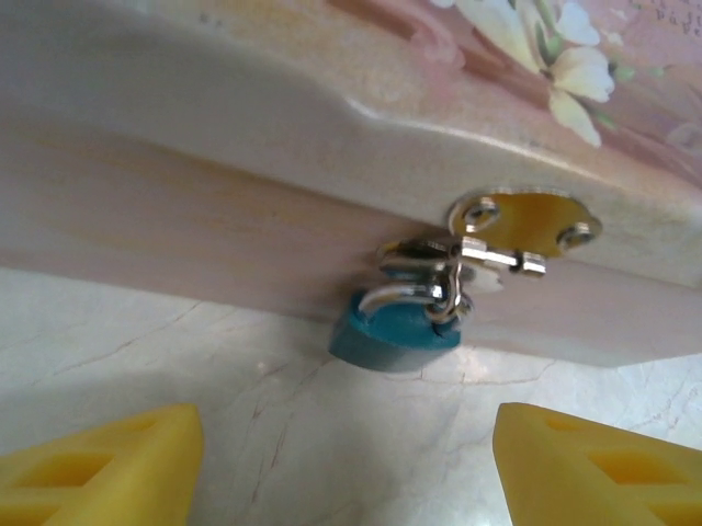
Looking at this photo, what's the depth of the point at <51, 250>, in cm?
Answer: ~9.0 cm
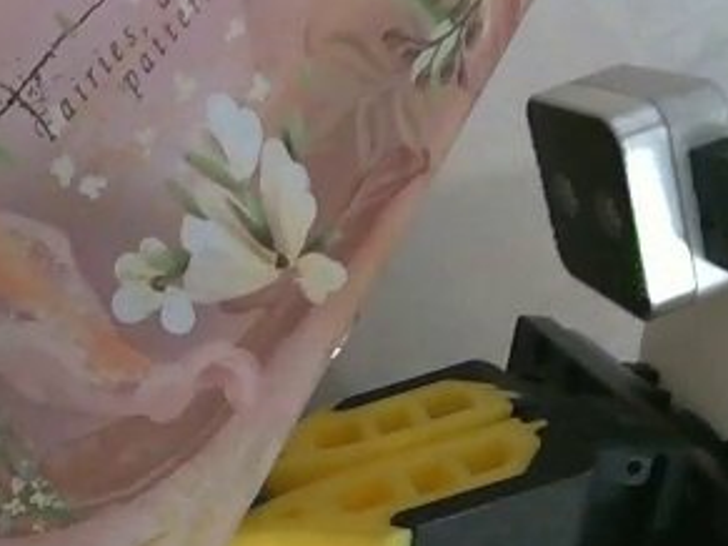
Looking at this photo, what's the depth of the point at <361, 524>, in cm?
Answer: ~17.1 cm
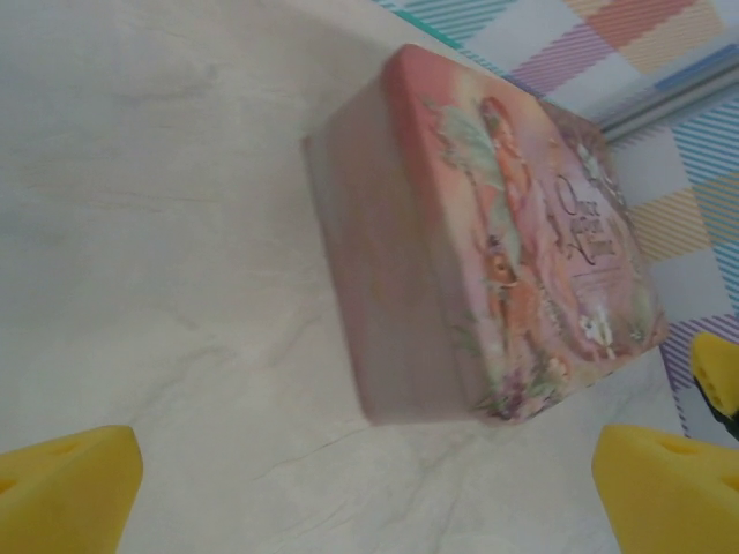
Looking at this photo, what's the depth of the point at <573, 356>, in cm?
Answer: ~22.8 cm
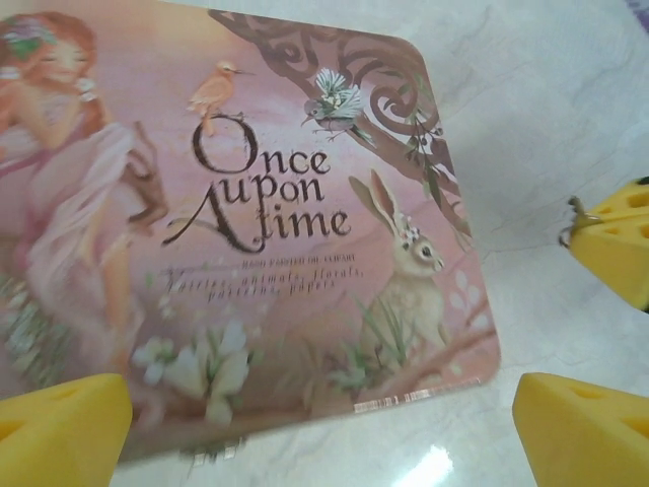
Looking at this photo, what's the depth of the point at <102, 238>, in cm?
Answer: ~13.3 cm
